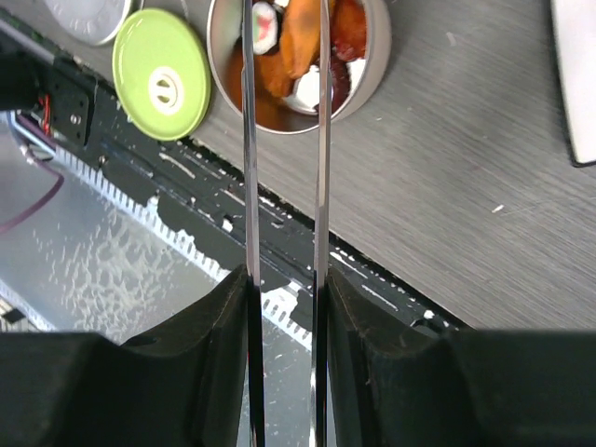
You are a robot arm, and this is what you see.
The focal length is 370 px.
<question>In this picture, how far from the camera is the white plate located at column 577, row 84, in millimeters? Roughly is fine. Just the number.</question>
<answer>209</answer>
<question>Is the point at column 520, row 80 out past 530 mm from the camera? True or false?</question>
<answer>False</answer>
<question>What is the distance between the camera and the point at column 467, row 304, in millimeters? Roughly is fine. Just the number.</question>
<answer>304</answer>
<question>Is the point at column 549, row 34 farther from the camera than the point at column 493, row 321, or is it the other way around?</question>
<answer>point at column 493, row 321</answer>
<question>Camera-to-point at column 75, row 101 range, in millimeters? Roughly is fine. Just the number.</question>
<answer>410</answer>
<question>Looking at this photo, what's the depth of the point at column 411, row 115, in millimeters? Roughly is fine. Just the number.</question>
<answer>271</answer>
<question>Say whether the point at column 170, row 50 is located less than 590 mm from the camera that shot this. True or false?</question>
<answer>True</answer>
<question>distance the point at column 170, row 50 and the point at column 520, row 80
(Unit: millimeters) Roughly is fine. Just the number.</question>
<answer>282</answer>
